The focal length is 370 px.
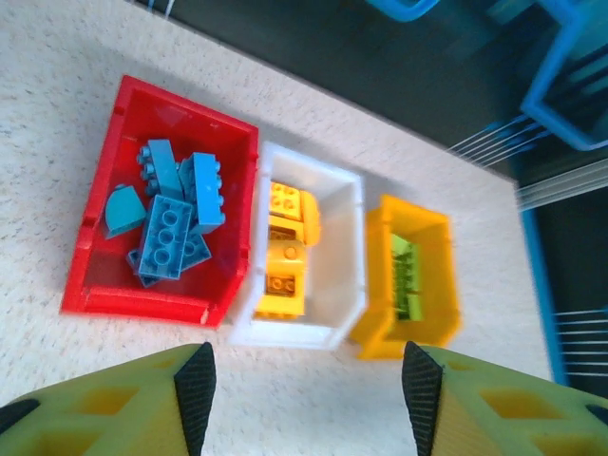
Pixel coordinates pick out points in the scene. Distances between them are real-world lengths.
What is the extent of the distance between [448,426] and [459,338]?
533mm

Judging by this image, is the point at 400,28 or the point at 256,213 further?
the point at 400,28

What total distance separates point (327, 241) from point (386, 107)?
0.27 metres

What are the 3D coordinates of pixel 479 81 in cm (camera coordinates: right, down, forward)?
(24.5, -20.4, 51.2)

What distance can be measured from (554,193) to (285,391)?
0.71 metres

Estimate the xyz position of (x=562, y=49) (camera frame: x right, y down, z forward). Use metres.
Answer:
(0.326, -0.223, 0.460)

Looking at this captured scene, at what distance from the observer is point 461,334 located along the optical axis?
1.799ft

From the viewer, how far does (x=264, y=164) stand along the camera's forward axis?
336 millimetres

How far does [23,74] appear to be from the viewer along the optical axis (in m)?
0.32

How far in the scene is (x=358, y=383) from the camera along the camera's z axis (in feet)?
1.38

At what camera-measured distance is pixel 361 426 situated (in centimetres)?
40.7

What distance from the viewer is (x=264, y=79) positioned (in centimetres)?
46.9

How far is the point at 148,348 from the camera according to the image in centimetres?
31.2

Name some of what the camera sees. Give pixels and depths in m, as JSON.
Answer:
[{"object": "white plastic bin", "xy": [313, 334], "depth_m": 0.358}, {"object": "yellow-orange bricks", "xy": [286, 267], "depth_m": 0.352}]

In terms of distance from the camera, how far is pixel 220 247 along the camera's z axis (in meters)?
0.33

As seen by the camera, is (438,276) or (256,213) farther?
(438,276)

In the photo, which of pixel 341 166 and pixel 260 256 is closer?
pixel 260 256

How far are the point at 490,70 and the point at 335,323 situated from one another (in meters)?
0.40
